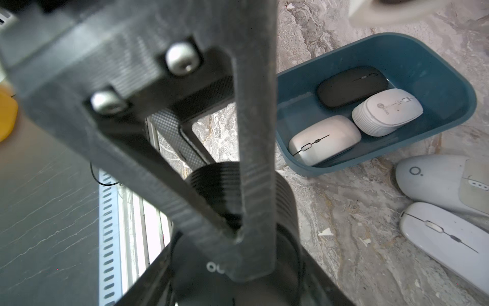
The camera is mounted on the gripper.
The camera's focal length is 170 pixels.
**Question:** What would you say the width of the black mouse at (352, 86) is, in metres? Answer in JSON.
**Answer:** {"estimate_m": 0.06}

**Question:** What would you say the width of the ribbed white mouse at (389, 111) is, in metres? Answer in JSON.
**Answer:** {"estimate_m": 0.06}

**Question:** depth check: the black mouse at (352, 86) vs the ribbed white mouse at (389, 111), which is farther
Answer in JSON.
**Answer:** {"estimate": "black mouse"}

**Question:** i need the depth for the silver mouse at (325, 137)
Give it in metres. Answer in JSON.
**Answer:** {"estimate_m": 0.26}

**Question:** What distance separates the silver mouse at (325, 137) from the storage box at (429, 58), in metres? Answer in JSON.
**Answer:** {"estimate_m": 0.17}

